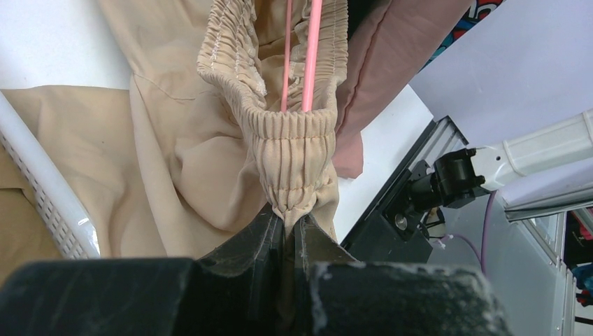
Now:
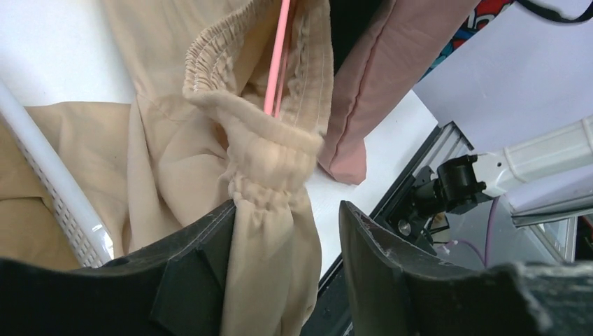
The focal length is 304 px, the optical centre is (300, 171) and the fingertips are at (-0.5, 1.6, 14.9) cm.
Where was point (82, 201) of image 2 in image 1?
[66, 193]
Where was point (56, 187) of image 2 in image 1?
[39, 179]
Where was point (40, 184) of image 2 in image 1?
[20, 175]
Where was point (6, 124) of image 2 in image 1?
out of view
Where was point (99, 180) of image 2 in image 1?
[85, 167]
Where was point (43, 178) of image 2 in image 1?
[24, 169]
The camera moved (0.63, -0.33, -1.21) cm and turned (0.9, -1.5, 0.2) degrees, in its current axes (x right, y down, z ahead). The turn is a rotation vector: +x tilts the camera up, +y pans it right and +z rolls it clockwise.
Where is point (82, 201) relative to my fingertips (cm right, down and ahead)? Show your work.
In image 1: (66, 193)
Lens distortion: small
Corrected for the turn = (66, 193) rotated by (-0.9, 1.5, -0.2) degrees = (78, 198)
Parallax in x = 78 - 82 = -4 px, too small to triangulate
Depth by eye ≈ 24.6 cm
Right of the camera ≈ -17.9 cm
Down from the camera ≈ 2.4 cm
From the fingertips = (right, down, depth) - fingertips = (-17.9, 2.4, 24.6) - (-0.5, 1.6, 14.9) = (-17.4, 0.8, 9.7) cm
Would closing now pinch that exact spot? no
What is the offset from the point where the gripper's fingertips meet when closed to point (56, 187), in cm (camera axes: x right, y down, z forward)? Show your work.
In image 1: (39, 179)
Lens distortion: small
Corrected for the turn = (39, 179) rotated by (-0.9, 1.5, -0.2) degrees = (52, 184)
Parallax in x = 52 - 56 = -4 px, too small to triangulate
Depth by eye ≈ 24.5 cm
Right of the camera ≈ -19.9 cm
Down from the camera ≈ 1.3 cm
From the fingertips = (right, down, depth) - fingertips = (-19.9, 1.3, 24.5) - (-0.5, 1.6, 14.9) = (-19.4, -0.3, 9.6) cm
Would closing now pinch that exact spot? no
